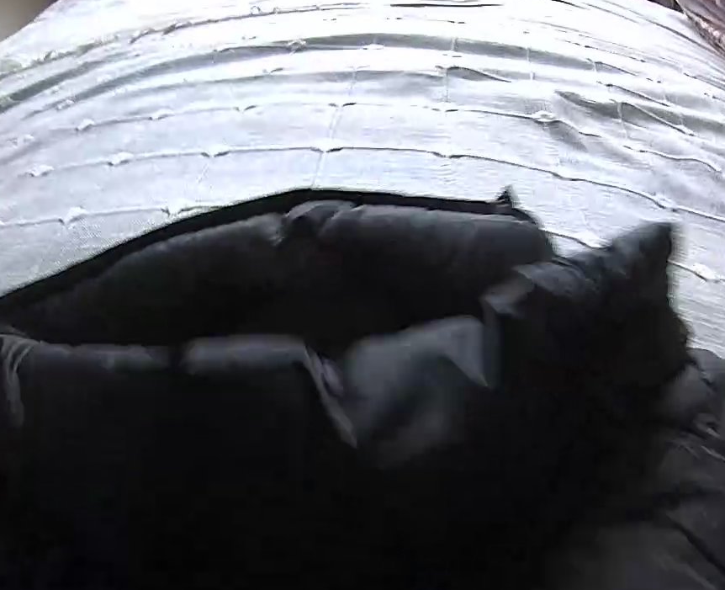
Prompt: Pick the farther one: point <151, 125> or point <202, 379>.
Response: point <151, 125>

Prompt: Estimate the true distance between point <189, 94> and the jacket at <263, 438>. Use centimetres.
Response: ~35.7 cm

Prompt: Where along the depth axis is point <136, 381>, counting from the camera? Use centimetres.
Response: ~9.4 cm

